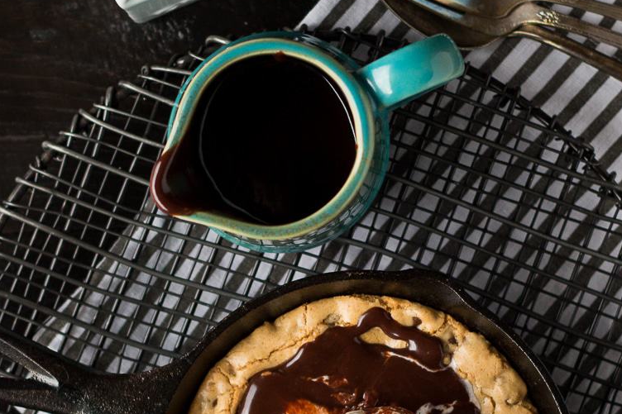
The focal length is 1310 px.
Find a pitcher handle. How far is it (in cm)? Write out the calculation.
Pixel: (413, 70)
Opposite edges: (368, 88), (461, 52)
Span in pixels = √((461 − 368)² + (88 − 52)²) = 100 px
Physical span ≈ 3.7 cm
Depth = focal length × physical span / span in pixels = 1310 × 3.7 / 100 = 48.5 cm
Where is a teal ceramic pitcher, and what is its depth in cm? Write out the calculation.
Pixel: (364, 118)
Opposite edges: (173, 215), (453, 44)
Span in pixels = √((453 − 173)² + (215 − 44)²) = 328 px
Physical span ≈ 12.4 cm
Depth = focal length × physical span / span in pixels = 1310 × 12.4 / 328 = 49.5 cm
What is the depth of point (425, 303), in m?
0.51
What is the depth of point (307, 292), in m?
0.50
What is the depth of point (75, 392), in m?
0.47
